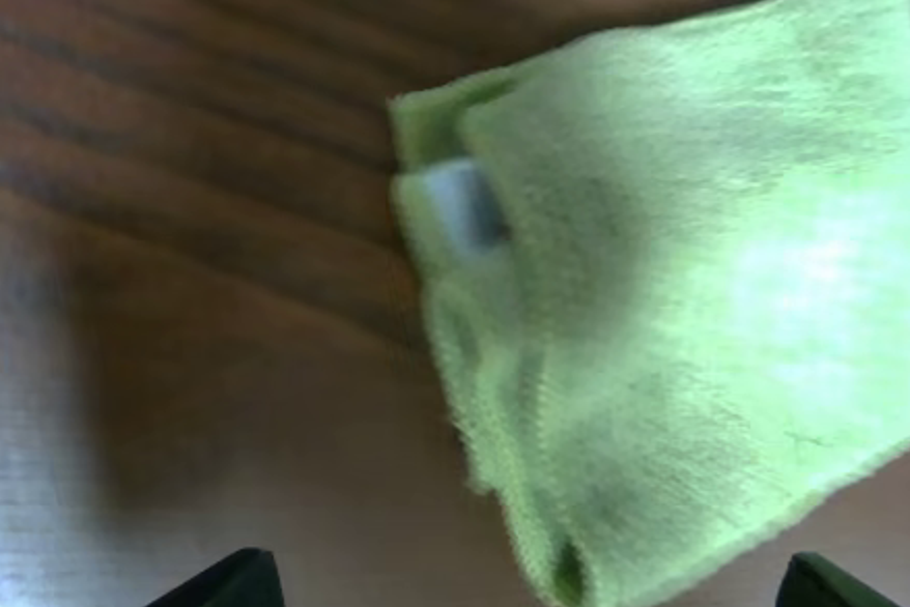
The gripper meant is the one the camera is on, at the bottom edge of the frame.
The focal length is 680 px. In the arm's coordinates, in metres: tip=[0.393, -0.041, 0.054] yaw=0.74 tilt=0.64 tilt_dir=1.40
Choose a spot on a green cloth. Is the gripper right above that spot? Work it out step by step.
Green cloth: pixel (687, 340)
Spot straight below the gripper: (375, 478)
Gap right in the image ≈ 0.054 m
Gap up in the image ≈ 0.031 m
Image right, in the arm's axes = (cos(yaw), sin(yaw)) = (cos(0.74), sin(0.74)) = (0.738, 0.674)
Image up, in the arm's axes = (-sin(yaw), cos(yaw)) = (-0.674, 0.738)
Move = gap right * image right + gap up * image up = 0.054 * (0.738, 0.674) + 0.031 * (-0.674, 0.738) = (0.019, 0.059) m
Goal = tip + move = (0.393, -0.041) + (0.019, 0.059) = (0.412, 0.018) m
Length of the move = sqrt(0.019^2 + 0.059^2) = 0.062 m
Lined up (within 0.02 m)? 0.062 >= 0.02, so no
